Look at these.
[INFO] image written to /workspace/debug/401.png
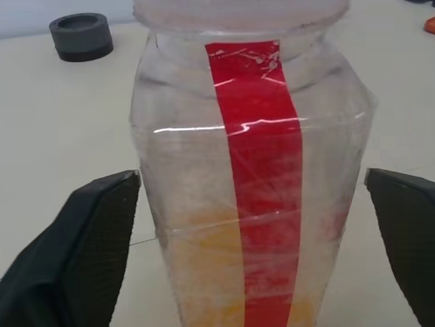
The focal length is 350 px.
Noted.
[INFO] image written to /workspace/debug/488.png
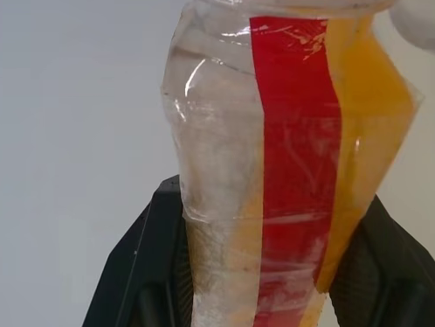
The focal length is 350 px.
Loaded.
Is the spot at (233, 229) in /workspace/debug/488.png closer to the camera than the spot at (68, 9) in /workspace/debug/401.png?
yep
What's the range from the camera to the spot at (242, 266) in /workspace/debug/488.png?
around 7.0 cm
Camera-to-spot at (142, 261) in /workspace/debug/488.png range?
around 6.4 cm
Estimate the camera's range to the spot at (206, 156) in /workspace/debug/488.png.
around 6.0 cm
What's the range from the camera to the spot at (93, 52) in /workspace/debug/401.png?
around 40.2 cm
